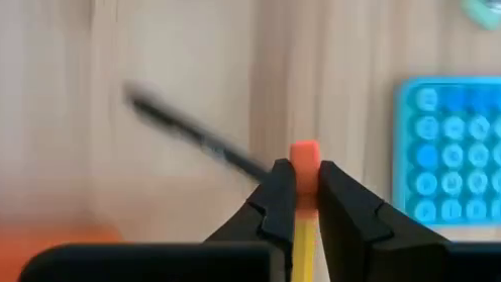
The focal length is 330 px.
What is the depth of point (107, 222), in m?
0.23
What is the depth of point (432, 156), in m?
0.23
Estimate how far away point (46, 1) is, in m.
0.22
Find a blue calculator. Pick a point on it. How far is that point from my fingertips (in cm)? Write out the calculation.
Where the fingertips would meet: at (308, 173), depth: about 10.9 cm
Blue calculator: at (498, 135), depth: about 23.3 cm
Forward = object depth - fingertip depth = 23.3 - 10.9 = 12.4 cm
Right of the fingertips: about 14.9 cm
Down from the fingertips: about -0.6 cm
Straight-line distance = sqrt(forward^2 + right^2 + down^2) = sqrt(12.4^2 + 14.9^2 + (-0.6)^2) = 19.4 cm
